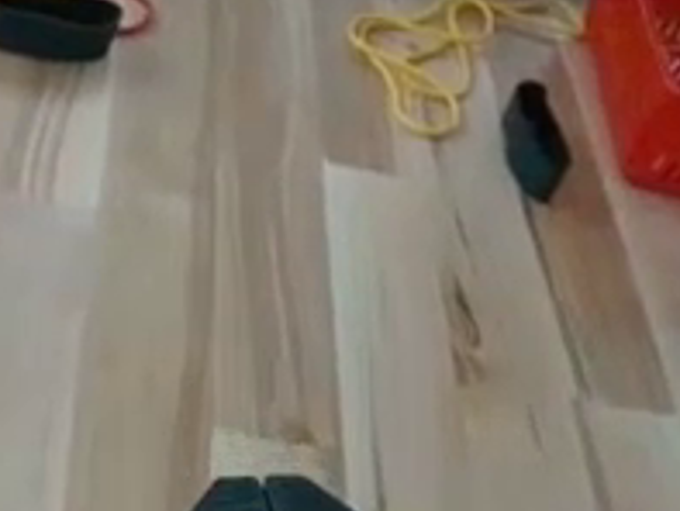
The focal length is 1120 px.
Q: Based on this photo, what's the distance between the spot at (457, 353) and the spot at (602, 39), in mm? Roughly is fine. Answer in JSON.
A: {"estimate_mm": 228}
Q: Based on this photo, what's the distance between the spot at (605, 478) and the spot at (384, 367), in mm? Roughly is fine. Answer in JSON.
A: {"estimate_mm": 83}
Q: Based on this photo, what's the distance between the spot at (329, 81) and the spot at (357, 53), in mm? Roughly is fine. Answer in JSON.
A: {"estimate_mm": 30}
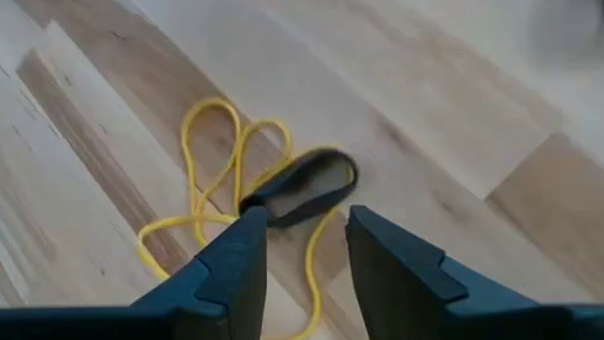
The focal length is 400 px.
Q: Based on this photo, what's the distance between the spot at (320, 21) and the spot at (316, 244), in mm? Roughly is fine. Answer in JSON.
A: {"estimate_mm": 104}
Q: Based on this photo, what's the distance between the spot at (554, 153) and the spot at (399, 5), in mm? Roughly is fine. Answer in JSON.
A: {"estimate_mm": 88}
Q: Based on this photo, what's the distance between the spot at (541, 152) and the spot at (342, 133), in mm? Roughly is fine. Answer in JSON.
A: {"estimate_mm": 78}
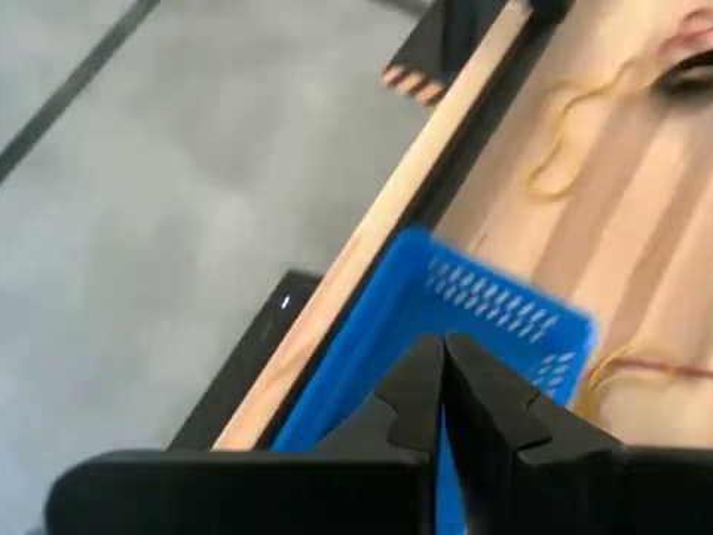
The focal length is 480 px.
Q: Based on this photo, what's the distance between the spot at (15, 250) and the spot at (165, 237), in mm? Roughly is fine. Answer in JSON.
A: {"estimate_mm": 353}
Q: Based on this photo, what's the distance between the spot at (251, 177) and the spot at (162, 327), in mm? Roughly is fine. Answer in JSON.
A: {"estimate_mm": 373}
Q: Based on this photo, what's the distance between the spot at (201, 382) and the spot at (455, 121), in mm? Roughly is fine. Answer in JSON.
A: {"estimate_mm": 822}
